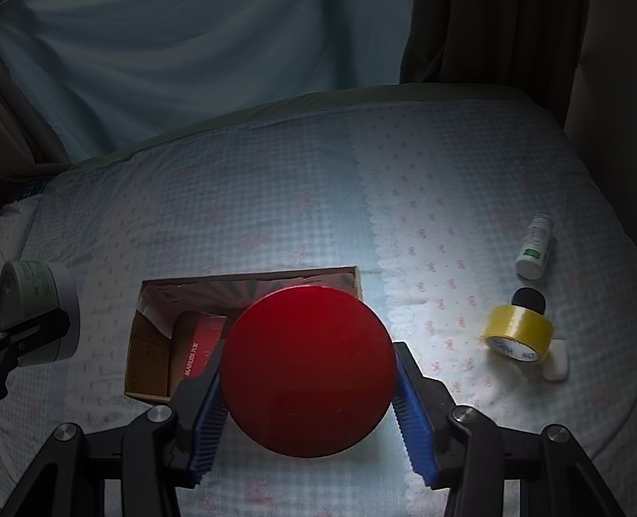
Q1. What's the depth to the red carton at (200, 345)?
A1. Approx. 446mm

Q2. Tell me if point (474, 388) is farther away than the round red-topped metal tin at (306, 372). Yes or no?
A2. Yes

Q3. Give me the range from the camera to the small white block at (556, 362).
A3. Approx. 367mm

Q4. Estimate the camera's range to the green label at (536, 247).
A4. Approx. 429mm

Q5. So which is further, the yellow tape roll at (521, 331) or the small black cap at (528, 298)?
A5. The small black cap

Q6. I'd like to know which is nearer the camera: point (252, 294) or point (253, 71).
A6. Point (252, 294)

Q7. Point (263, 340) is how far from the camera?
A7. Approx. 96mm

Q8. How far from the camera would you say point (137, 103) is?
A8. Approx. 930mm

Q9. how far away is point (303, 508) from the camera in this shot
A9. Approx. 345mm

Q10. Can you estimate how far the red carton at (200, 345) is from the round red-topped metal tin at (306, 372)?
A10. Approx. 401mm

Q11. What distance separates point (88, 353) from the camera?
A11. Approx. 509mm

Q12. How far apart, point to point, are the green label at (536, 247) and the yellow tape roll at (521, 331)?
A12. Approx. 162mm

